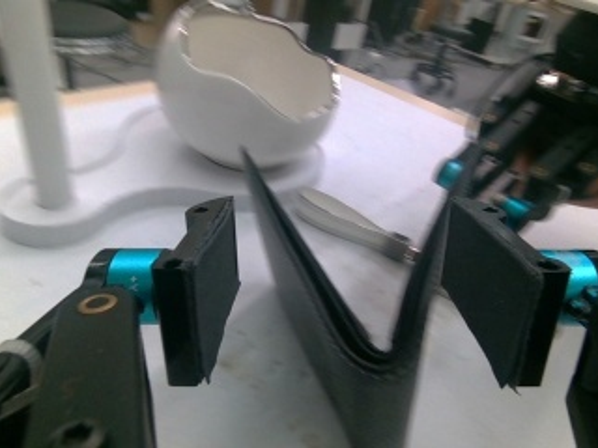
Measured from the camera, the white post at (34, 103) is 0.20 metres away.
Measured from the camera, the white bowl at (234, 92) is 0.25 metres away.
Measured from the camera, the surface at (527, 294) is 0.07 metres away.
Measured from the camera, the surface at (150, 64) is 2.36 metres away.
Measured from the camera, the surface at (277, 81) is 0.35 metres away.
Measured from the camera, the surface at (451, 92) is 3.13 metres away.
